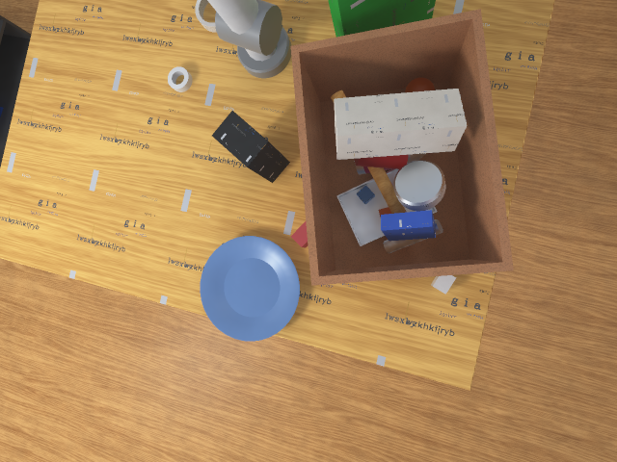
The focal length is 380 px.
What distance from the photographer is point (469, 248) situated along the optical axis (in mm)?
770

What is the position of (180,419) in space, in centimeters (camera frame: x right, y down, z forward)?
(-51.3, 75.7, 153.7)

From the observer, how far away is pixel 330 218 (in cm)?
81.7

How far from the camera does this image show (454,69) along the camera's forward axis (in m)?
0.738

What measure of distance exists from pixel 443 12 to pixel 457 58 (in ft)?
0.590

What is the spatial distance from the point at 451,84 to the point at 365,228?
340 mm

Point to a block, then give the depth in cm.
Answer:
(443, 283), 75.1 cm

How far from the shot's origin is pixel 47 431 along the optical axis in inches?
65.00

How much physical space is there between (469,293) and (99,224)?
0.868 m

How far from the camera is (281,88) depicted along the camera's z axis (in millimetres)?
872

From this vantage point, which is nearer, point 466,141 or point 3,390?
point 466,141

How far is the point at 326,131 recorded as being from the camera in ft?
2.766

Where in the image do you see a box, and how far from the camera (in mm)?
(398, 123), 583 mm

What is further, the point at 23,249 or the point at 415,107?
the point at 23,249

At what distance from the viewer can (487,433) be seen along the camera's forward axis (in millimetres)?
1318

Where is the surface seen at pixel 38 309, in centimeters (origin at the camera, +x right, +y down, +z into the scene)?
(-119.7, 34.8, 169.4)

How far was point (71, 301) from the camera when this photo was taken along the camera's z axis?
5.455 feet

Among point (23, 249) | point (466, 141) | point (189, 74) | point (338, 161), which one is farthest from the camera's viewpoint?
point (23, 249)

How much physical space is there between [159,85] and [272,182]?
15.05 inches
